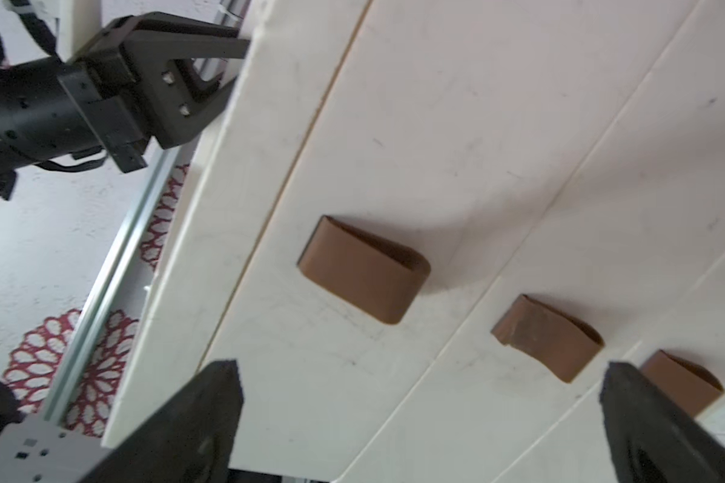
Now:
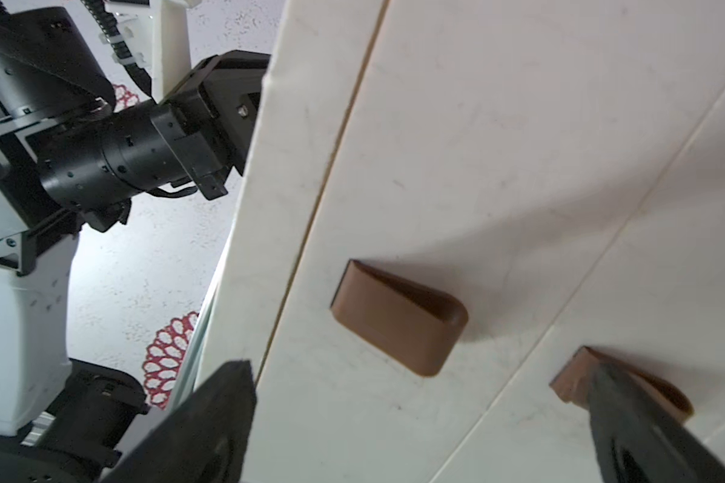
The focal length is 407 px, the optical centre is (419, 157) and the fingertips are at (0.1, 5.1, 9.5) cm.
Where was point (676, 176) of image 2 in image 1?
[606, 145]
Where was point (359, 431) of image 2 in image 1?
[311, 391]
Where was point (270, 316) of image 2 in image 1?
[233, 274]
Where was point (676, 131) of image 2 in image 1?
[609, 107]
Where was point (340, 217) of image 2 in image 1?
[318, 173]
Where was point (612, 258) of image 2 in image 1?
[550, 218]
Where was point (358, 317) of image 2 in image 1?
[325, 271]
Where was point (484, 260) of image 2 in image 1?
[445, 219]
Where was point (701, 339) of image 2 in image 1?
[611, 285]
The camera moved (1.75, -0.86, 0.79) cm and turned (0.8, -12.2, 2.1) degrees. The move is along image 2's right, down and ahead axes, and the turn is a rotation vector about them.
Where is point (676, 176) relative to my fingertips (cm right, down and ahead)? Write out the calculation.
Same point in image 1: (606, 145)
Lens distortion: small
With the camera's turn undone = (606, 145) rotated by (-0.8, 12.2, -2.1) degrees = (724, 140)
Disparity in x = 724 - 676 = 48 px
Pixels from centre = 724 - 419 = 305 px
Depth = (focal length × move right - pixels from centre × move ahead) / disparity = (407 × 1.75 - 305 × 0.79) / 48 = (712.25 - 240.95) / 48 = 471.3 / 48 = 9.8 cm
Right of the camera = (x - centre x) × depth / focal length = (676 - 419) × 9.8 / 407 = 6.2 cm
Down from the camera = (y - centre y) × depth / focal length = (176 - 157) × 9.8 / 407 = 0.5 cm
From the fingertips = (right, down, depth) - fingertips = (6.2, 0.5, 9.8) - (0.1, 5.1, 9.5) = (6.1, -4.6, 0.3) cm
Is that point where the fingertips would close? no
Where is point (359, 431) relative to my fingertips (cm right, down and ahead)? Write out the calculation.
Same point in image 1: (311, 391)
Lens distortion: small
With the camera's turn undone = (311, 391) rotated by (-0.8, 12.2, -2.1) degrees = (408, 393)
Disparity in x = 408 - 359 = 49 px
Pixels from centre = 408 - 419 = -11 px
Depth = (focal length × move right - pixels from centre × move ahead) / disparity = (407 × 1.75 - (-11) × 0.79) / 49 = (712.25 - (-8.69)) / 49 = 720.94 / 49 = 14.7 cm
Right of the camera ≈ -2.2 cm
Down from the camera ≈ 9.3 cm
From the fingertips = (right, down, depth) - fingertips = (-2.2, 9.3, 14.7) - (0.1, 5.1, 9.5) = (-2.3, 4.2, 5.2) cm
Is that point where the fingertips would close? no
